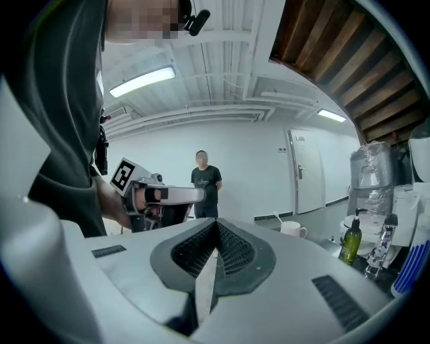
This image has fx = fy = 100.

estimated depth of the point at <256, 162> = 206 centimeters
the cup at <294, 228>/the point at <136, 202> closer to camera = the point at <136, 202>
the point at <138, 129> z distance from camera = 233 centimeters
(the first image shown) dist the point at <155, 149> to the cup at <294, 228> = 273 centimeters
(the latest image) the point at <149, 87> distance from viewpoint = 140 centimeters
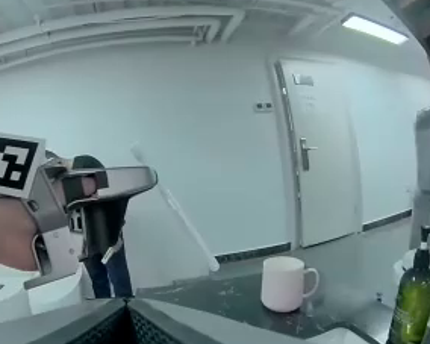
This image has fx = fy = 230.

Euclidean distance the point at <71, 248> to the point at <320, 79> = 314 centimeters
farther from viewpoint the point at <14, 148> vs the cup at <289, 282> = the cup at <289, 282>
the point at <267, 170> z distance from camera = 241 centimeters
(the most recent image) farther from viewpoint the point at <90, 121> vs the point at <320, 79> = the point at <320, 79>
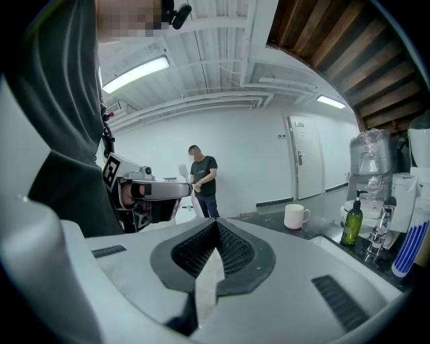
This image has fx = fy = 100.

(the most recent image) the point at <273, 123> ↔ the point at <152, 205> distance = 260 centimeters
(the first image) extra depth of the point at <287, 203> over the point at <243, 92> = 43 centimeters
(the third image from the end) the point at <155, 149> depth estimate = 225 centimeters
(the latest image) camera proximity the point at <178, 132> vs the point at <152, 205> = the point at <152, 205>
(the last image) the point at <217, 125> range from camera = 211 centimeters
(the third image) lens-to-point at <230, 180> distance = 206 centimeters
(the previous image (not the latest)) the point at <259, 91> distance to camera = 247 centimeters
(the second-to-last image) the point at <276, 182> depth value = 243 centimeters
